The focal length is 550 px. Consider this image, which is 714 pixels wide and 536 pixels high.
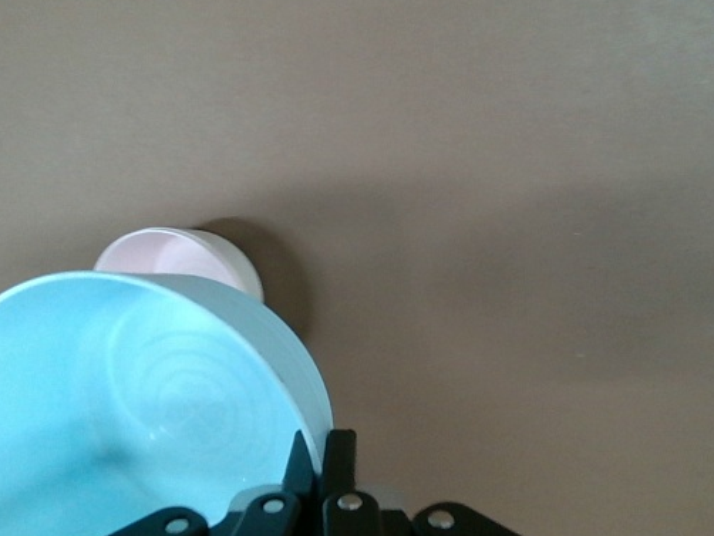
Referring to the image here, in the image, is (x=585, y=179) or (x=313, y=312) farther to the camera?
(x=313, y=312)

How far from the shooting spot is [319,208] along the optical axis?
0.37 m

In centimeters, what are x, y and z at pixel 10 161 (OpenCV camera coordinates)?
(-26.6, -8.2, 42.0)

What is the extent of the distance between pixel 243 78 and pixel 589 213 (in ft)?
0.78

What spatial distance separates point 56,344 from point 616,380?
32.1cm

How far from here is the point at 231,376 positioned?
0.19 m

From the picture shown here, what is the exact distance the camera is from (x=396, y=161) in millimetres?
353

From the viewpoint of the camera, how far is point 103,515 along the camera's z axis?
0.19 m

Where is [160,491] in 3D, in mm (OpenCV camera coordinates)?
(-71, 81, 200)

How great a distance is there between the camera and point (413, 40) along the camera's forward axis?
0.33m

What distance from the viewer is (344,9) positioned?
1.101 feet

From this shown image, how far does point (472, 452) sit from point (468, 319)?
0.10 metres

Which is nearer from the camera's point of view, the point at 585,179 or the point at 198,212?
the point at 585,179

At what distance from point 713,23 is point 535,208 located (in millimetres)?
134

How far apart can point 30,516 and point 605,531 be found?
36.1 cm

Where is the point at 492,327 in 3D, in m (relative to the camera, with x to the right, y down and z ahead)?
(0.090, 0.040, 0.366)

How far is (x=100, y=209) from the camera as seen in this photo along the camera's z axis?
0.41 m

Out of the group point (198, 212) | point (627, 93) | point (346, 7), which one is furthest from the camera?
point (198, 212)

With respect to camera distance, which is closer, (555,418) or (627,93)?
(627,93)

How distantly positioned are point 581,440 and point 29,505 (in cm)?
32.4

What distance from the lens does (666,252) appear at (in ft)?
1.07

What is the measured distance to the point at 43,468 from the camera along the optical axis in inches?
7.30

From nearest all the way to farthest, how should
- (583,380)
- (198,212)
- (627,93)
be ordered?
(627,93) < (583,380) < (198,212)
